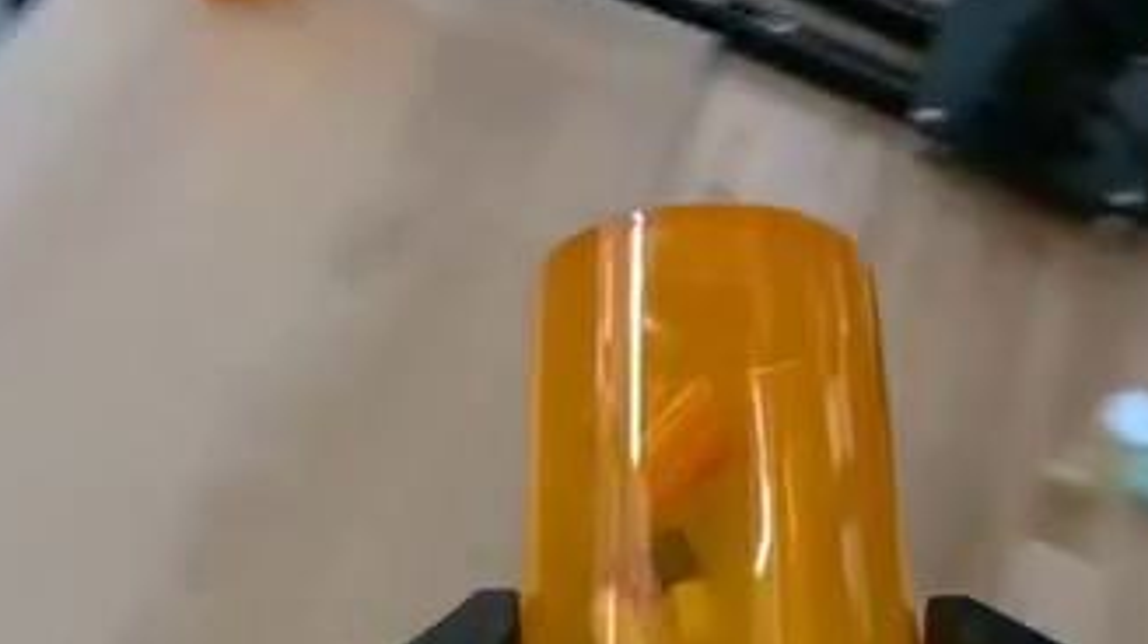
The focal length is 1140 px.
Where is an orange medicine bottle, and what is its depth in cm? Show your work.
Location: (705, 572)
Opposite edges: (526, 570), (904, 570)
Size in pixels = 904 - 526 = 378 px
Physical size: about 3.5 cm
Depth = focal length * physical size / size in pixels = 1140 * 3.5 / 378 = 10.6 cm
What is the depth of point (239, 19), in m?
0.347
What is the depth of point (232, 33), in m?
0.344
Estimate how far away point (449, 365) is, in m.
0.310
